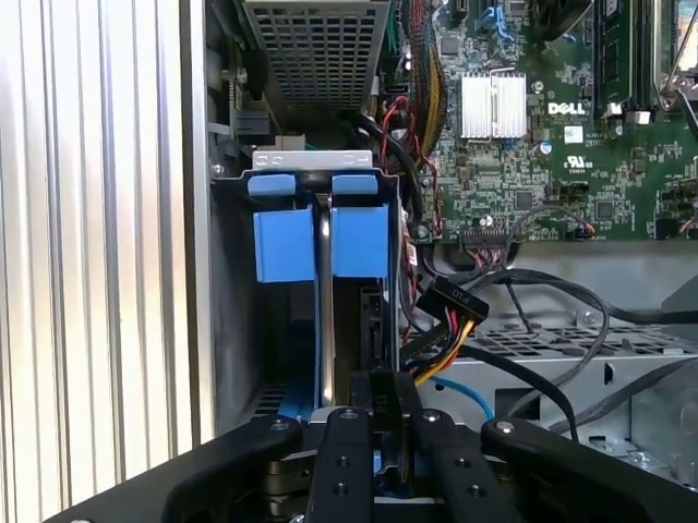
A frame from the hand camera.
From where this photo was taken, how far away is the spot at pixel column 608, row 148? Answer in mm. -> approximately 300mm
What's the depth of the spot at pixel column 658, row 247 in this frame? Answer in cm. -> approximately 31.5cm
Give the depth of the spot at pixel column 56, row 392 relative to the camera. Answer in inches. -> approximately 12.8in
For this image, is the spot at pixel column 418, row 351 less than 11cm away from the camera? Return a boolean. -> false
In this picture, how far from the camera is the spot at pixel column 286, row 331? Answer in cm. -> approximately 30.5cm
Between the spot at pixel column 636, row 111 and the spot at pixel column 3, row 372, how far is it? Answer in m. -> approximately 0.490m
